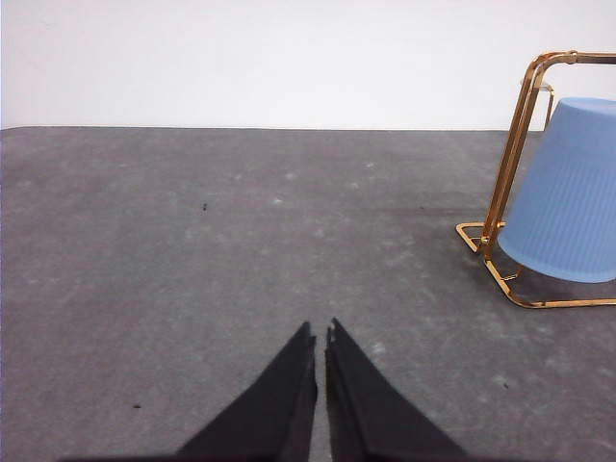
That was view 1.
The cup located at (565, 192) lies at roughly 29 centimetres from the camera.
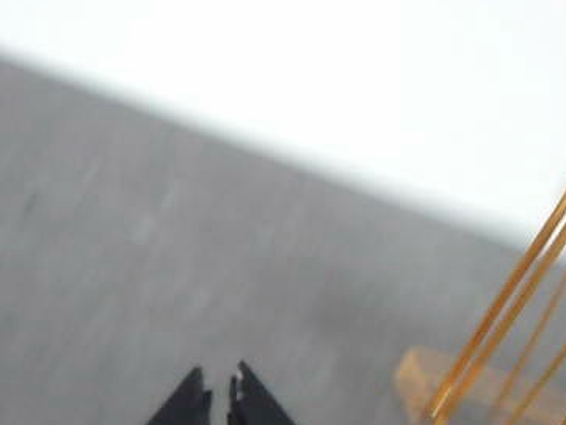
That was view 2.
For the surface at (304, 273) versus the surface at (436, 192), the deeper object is the surface at (436, 192).
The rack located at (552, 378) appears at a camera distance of 55 centimetres.
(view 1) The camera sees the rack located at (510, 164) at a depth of 35 centimetres.
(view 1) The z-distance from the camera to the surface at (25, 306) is 32 centimetres.
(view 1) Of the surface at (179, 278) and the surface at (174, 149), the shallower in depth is the surface at (179, 278).
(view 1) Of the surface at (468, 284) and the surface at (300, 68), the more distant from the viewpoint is the surface at (300, 68).
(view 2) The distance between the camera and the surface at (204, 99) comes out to 73 centimetres.
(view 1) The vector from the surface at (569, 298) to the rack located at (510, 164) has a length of 12 centimetres.
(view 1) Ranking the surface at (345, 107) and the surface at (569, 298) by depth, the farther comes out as the surface at (345, 107).
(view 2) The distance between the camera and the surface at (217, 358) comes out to 40 centimetres.
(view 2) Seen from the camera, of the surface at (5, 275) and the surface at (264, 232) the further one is the surface at (264, 232).
